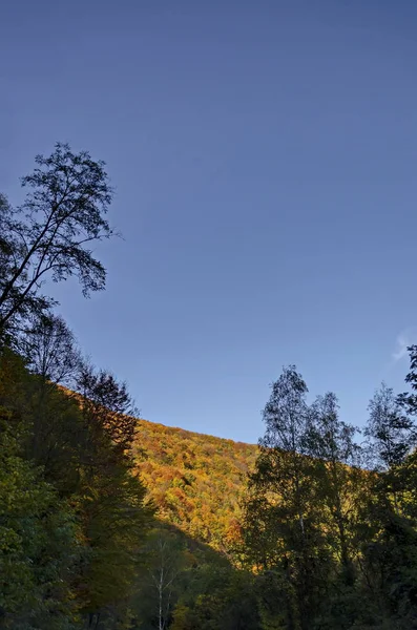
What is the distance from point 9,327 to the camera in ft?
41.1

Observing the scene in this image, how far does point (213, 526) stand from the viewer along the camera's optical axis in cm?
6162

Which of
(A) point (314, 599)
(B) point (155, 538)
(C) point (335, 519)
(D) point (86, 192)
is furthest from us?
(B) point (155, 538)

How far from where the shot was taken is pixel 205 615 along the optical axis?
26328mm

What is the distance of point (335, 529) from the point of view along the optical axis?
22844 millimetres

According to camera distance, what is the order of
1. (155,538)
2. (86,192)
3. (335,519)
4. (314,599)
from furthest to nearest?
(155,538) → (335,519) → (314,599) → (86,192)

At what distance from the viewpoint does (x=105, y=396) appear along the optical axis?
25.0m

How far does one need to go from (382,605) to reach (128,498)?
48.6ft

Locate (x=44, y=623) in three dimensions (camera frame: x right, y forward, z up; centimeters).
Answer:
(-471, 1189, -886)

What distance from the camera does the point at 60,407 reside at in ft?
67.9

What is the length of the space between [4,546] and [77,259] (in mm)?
8196

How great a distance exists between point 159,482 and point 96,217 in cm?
6377

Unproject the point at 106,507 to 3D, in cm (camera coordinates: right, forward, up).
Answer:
(-530, 2152, -1002)

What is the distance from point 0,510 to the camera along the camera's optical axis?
34.1 feet

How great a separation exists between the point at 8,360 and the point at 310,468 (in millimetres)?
15968

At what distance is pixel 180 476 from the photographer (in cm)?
7300

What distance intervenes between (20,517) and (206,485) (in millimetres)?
68345

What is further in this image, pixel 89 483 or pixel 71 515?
pixel 89 483

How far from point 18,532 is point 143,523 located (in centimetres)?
1372

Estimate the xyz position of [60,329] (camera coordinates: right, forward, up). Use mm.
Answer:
(-7312, 20438, -700)

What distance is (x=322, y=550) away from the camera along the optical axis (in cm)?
1980

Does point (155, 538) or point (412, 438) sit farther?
point (155, 538)

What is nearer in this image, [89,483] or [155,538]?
[89,483]
